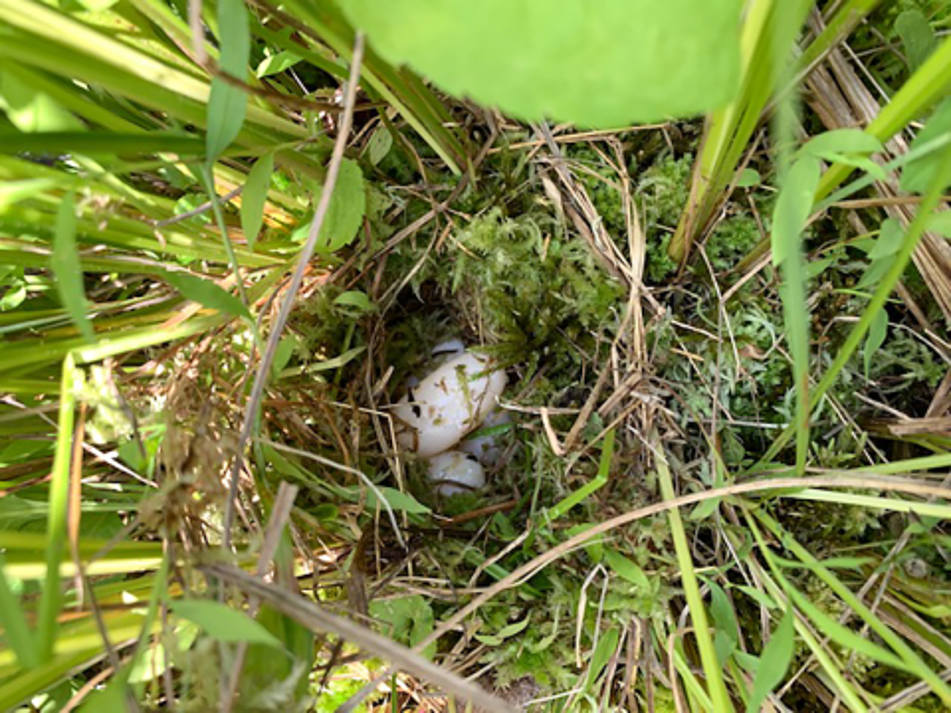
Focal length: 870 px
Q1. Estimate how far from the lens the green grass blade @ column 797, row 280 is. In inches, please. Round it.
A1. 6 inches

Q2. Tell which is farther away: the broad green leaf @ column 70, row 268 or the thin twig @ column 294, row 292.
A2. the thin twig

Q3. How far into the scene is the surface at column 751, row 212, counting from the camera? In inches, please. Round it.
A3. 9 inches

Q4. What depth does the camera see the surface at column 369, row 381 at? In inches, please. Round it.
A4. 10 inches

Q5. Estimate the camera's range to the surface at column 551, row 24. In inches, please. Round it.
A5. 5 inches

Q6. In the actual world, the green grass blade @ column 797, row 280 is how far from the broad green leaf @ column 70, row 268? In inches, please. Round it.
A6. 5 inches

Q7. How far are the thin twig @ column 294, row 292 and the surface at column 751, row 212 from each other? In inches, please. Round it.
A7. 5 inches

